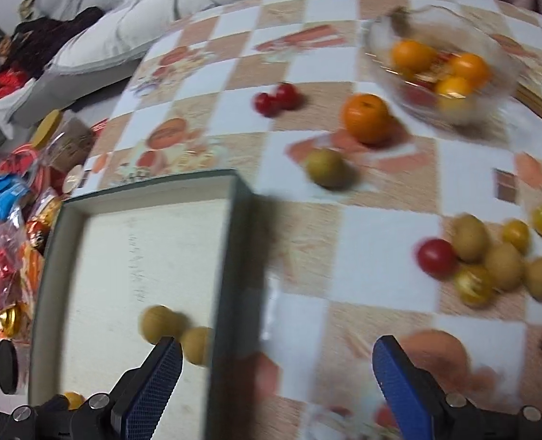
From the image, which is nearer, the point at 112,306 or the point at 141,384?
the point at 141,384

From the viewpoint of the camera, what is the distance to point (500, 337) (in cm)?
12.5

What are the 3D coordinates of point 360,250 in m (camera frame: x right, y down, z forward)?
(0.055, 0.018, 0.175)

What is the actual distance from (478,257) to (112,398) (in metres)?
0.182

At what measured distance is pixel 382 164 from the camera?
195 mm

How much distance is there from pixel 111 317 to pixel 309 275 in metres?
0.166

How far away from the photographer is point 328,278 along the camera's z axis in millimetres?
174

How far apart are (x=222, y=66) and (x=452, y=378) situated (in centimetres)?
35.9

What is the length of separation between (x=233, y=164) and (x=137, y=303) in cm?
13.3

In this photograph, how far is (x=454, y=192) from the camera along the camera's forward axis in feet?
0.558

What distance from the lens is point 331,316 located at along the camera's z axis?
16.4 centimetres

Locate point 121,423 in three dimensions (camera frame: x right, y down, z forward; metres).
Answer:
(-0.041, 0.052, 0.058)

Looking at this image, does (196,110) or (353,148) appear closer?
(353,148)

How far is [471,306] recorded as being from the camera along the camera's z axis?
5.21 inches

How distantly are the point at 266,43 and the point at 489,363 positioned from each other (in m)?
0.365

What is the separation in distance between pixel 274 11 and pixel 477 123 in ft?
0.968

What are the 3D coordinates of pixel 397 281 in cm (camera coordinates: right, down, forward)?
(7.4, 3.5, 16.0)

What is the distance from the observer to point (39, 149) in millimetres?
501

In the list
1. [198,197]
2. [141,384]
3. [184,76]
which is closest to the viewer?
[141,384]

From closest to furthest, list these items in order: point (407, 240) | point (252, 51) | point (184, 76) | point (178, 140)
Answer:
point (407, 240) < point (178, 140) < point (252, 51) < point (184, 76)

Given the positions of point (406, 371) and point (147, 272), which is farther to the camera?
point (147, 272)

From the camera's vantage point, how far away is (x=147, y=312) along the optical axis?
0.176m

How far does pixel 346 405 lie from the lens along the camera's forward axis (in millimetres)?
139
